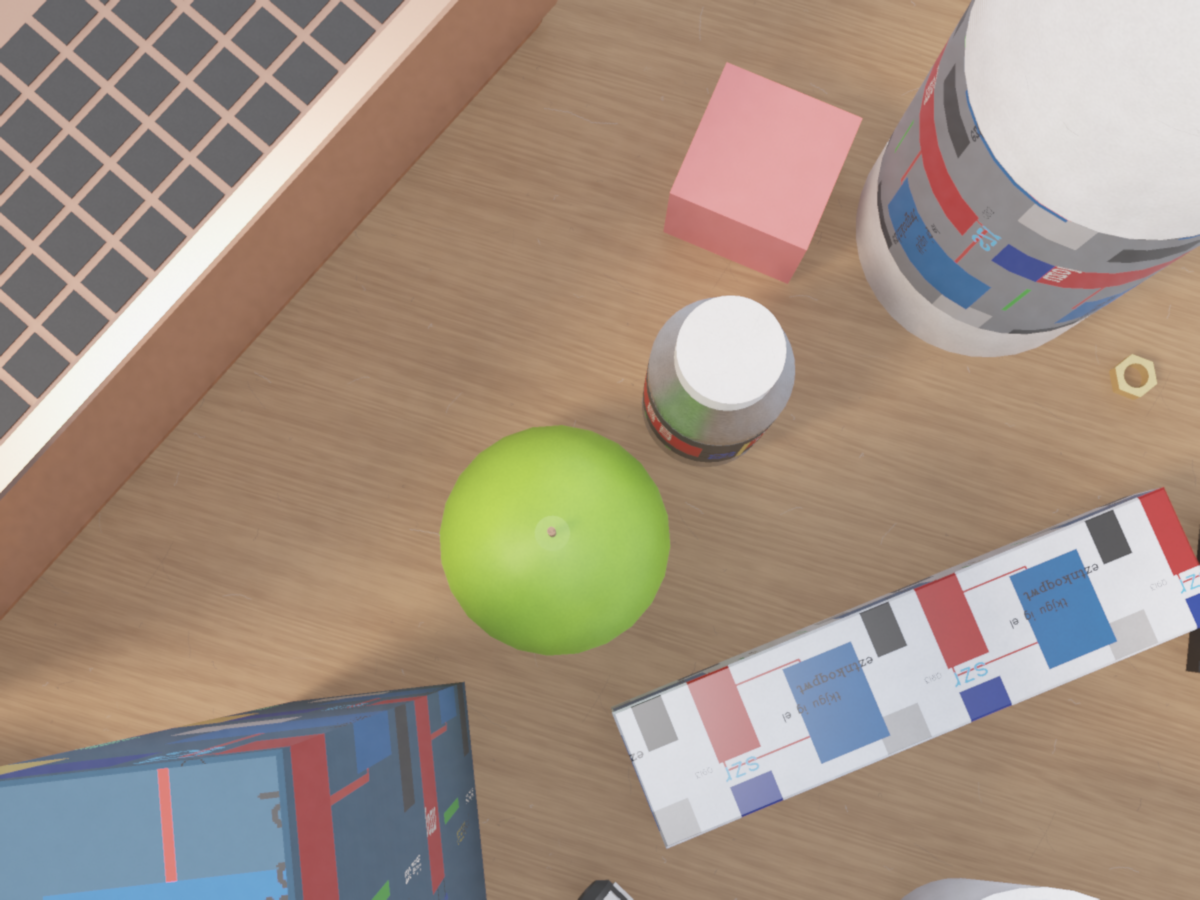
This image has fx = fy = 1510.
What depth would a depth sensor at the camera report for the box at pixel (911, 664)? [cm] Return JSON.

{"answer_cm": 46.6}

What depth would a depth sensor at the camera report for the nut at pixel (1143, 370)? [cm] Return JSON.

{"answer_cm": 51.2}

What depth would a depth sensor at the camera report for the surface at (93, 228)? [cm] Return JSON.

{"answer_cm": 50.8}

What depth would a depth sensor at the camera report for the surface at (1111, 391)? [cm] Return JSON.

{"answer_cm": 51.5}

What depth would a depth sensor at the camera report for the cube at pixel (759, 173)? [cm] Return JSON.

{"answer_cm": 47.6}

